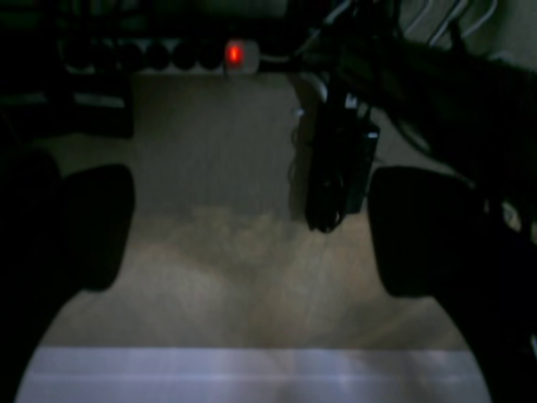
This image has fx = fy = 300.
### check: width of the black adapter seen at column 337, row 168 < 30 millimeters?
no

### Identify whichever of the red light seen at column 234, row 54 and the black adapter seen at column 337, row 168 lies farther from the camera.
I'd go with the black adapter.

